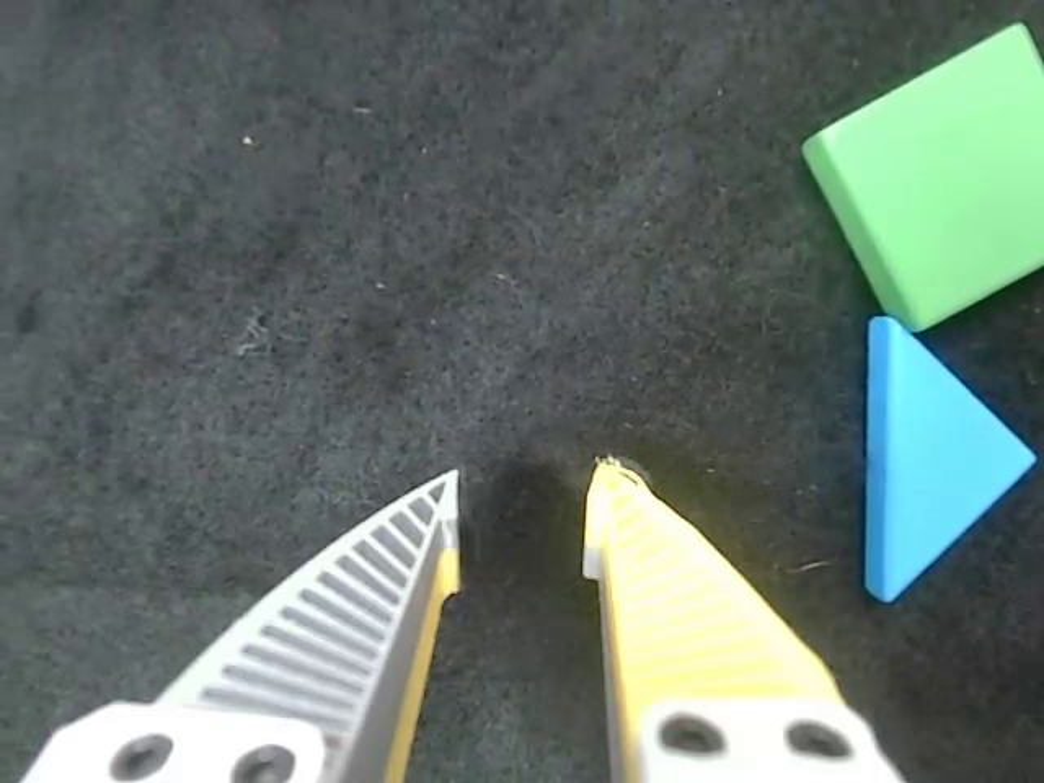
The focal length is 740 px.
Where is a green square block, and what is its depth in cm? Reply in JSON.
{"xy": [930, 175], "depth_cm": 11.3}
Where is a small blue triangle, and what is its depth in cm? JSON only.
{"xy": [943, 457], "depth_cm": 11.9}
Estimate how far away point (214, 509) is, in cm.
13.4
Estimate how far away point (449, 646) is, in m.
0.135
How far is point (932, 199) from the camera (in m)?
0.113
